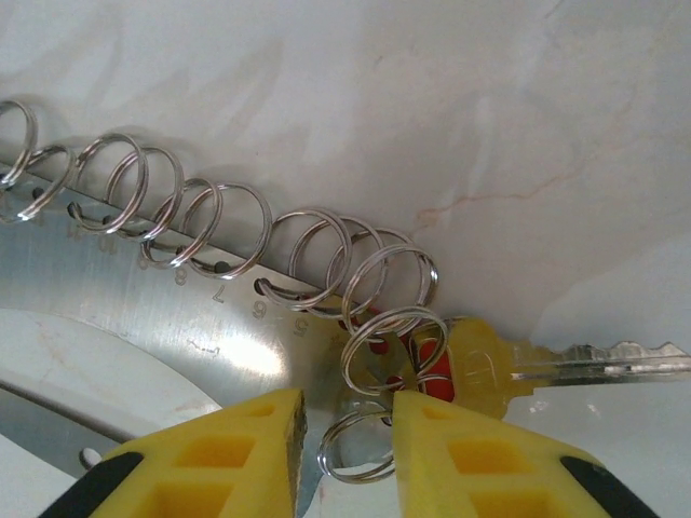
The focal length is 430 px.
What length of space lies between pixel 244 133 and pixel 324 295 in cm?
4.1

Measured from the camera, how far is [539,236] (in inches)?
3.54

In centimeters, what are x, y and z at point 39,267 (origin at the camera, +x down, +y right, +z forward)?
(0.2, -8.2, 11.3)

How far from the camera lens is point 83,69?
0.101m

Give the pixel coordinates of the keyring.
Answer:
(164,260)

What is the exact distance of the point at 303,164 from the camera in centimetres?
9.6

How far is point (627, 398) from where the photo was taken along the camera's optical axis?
9.3 centimetres

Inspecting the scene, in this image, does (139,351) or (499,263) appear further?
(139,351)

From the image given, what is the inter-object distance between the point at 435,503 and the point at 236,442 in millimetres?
33

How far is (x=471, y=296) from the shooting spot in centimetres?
9.5

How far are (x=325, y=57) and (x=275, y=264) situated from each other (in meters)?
0.047

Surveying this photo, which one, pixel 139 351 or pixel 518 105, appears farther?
pixel 139 351

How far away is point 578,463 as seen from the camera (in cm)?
6.3

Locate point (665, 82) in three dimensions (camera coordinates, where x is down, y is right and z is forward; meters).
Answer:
(-0.034, 0.062, 0.081)

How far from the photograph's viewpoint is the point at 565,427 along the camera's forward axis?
9.7 centimetres

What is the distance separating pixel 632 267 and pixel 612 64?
4.1 cm

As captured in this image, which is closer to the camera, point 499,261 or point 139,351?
point 499,261

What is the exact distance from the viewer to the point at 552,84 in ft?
0.277
